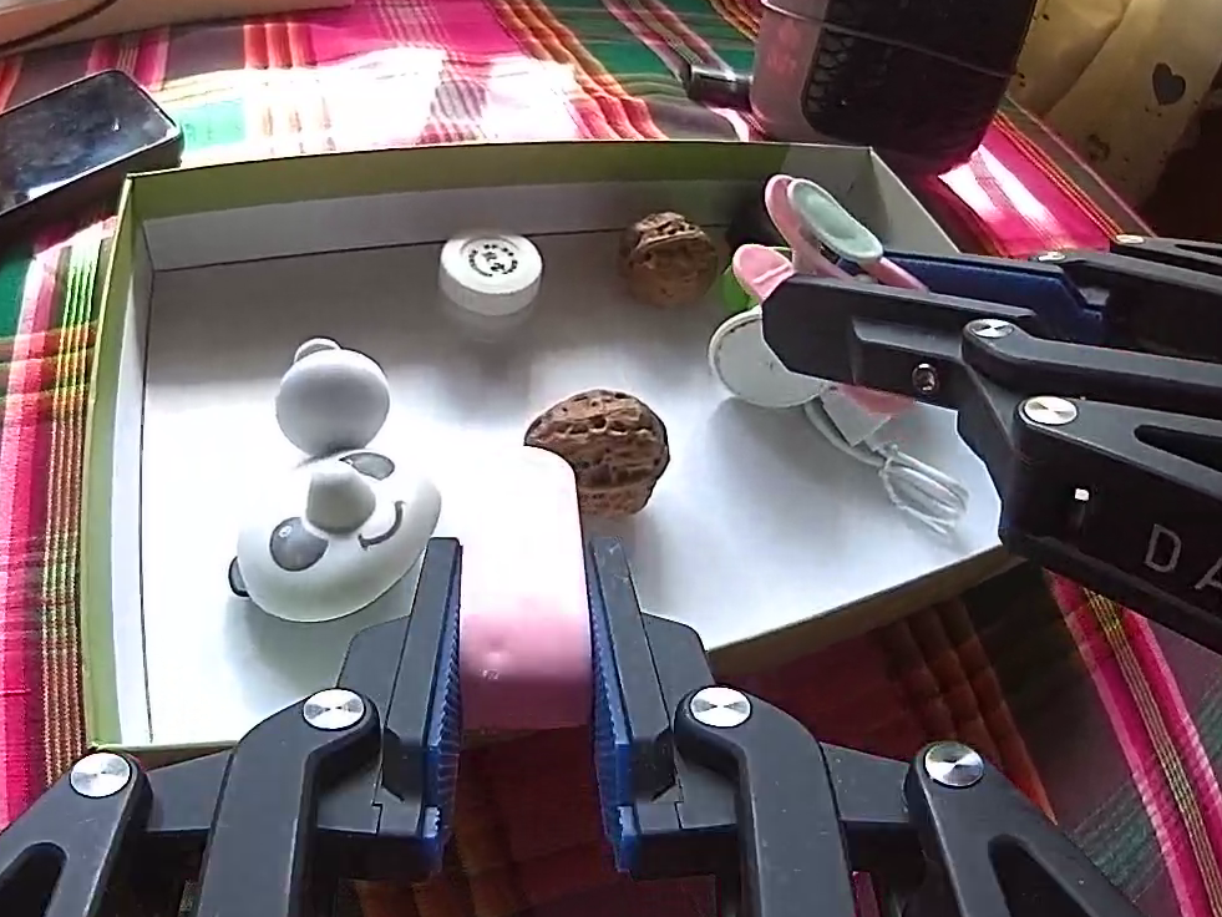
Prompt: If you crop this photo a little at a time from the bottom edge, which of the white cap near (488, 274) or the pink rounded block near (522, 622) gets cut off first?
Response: the pink rounded block

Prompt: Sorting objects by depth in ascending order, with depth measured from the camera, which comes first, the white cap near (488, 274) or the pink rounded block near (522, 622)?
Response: the pink rounded block

